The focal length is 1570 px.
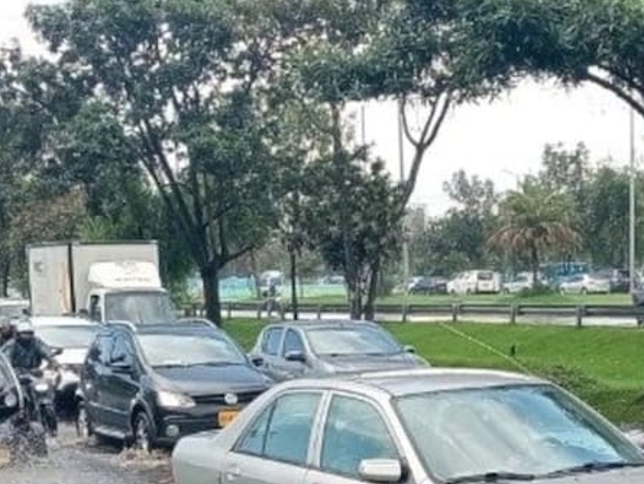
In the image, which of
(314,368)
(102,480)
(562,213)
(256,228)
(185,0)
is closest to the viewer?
(102,480)

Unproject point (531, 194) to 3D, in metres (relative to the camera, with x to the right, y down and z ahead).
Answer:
(9.85, -2.22, 73.41)

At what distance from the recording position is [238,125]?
37795mm

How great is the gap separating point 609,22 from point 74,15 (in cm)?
2223

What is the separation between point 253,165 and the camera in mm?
38384

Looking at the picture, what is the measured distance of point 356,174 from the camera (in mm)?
36872

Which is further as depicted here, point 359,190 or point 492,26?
point 359,190

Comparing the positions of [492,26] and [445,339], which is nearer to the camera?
[492,26]

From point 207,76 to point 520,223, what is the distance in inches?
1447

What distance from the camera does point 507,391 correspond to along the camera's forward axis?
29.1ft

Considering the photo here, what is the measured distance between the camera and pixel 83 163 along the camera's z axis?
3717 centimetres

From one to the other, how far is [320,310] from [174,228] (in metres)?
11.1

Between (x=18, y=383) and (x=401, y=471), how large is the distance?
13.8 meters

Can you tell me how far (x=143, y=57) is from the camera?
123 ft

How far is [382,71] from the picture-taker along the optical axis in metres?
19.3

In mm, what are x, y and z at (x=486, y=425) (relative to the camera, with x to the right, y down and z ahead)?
(890, 991, 8462)

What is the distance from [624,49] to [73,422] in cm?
1094

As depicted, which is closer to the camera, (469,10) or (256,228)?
(469,10)

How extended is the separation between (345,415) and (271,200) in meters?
30.8

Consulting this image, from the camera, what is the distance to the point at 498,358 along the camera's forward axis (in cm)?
3264

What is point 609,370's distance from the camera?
30.7m

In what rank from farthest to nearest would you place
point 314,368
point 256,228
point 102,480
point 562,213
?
point 562,213 → point 256,228 → point 314,368 → point 102,480

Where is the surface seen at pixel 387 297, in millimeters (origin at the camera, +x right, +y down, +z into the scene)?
(2791, 2385, 67445)
